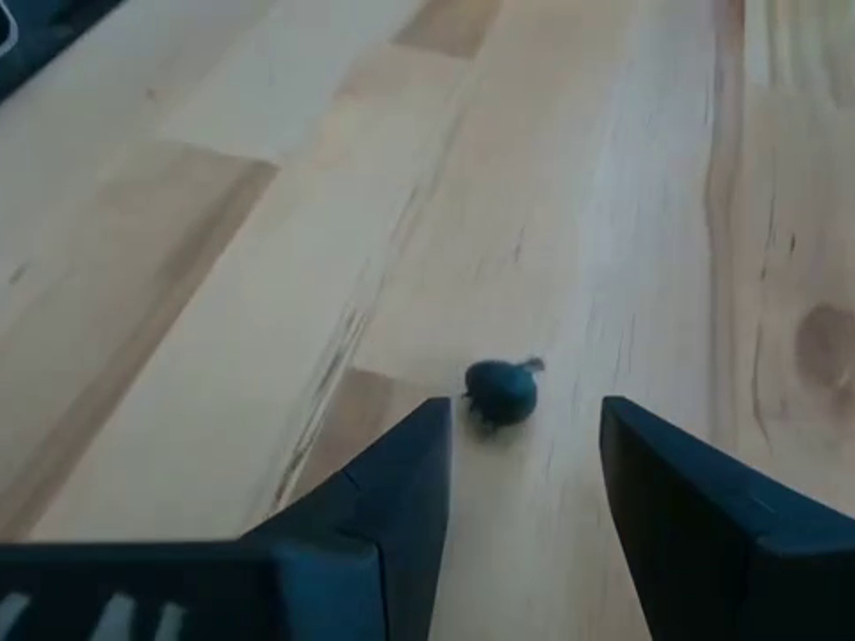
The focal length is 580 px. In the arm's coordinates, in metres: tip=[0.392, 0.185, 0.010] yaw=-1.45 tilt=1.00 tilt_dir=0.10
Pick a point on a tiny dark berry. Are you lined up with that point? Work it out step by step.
Tiny dark berry: at (501, 392)
Spot straight below the gripper: (527, 455)
Offset right in the image: about -0.006 m
Offset up in the image: about 0.010 m
Image right, in the arm's axes = (cos(yaw), sin(yaw)) = (cos(-1.45), sin(-1.45)) = (0.121, -0.993)
Image up, in the arm's axes = (-sin(yaw), cos(yaw)) = (0.993, 0.121)
Move = offset right * image right + offset up * image up = -0.006 * (0.121, -0.993) + 0.010 * (0.993, 0.121) = (0.009, 0.007) m
Goal = tip + move = (0.392, 0.185) + (0.009, 0.007) = (0.401, 0.192) m
Length of the move = sqrt(0.009^2 + 0.007^2) = 0.011 m
Lined up (within 0.02 m)? 0.011 < 0.02, so yes
